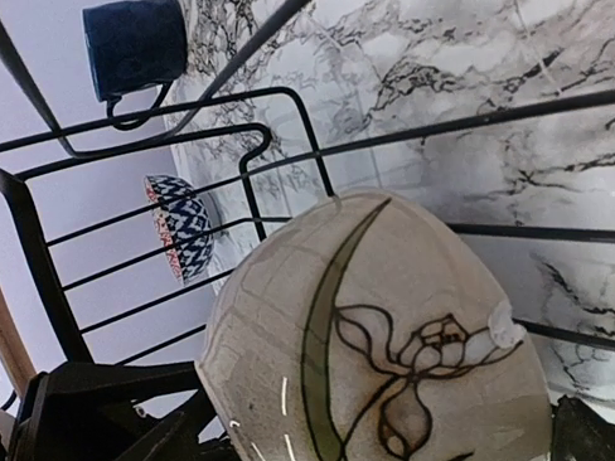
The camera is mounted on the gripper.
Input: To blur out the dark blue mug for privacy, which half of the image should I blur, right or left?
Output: left
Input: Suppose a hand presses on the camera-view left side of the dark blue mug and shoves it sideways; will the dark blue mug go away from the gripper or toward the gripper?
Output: toward the gripper
